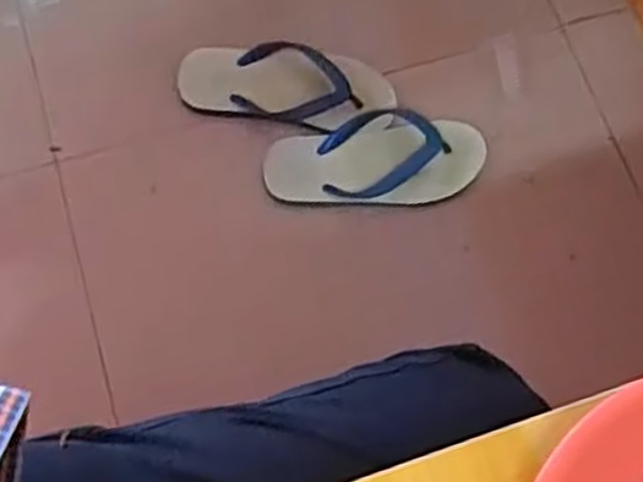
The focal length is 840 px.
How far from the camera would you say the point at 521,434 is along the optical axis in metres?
0.35

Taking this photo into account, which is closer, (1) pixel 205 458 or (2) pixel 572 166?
(1) pixel 205 458

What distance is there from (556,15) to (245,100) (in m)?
0.37

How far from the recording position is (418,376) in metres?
0.52

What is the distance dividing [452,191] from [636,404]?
582mm

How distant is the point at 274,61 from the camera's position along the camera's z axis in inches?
35.84

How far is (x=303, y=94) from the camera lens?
89.7cm

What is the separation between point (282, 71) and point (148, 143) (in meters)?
0.16

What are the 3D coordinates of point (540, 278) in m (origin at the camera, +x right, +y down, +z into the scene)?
(0.240, 0.041, 0.917)

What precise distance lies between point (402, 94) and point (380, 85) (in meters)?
0.04

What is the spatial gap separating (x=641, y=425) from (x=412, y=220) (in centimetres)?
58.7

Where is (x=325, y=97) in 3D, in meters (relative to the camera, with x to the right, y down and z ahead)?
(0.004, -0.152, 0.889)

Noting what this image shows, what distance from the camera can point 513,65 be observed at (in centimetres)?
94.6

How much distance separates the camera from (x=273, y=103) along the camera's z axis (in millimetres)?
908

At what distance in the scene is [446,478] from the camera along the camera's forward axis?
0.34 metres

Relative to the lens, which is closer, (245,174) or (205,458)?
(205,458)

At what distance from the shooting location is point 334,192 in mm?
887

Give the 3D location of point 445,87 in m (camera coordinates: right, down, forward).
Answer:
(0.140, -0.174, 0.948)

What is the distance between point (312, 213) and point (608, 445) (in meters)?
0.60

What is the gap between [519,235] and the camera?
907 millimetres

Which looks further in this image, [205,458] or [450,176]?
[450,176]
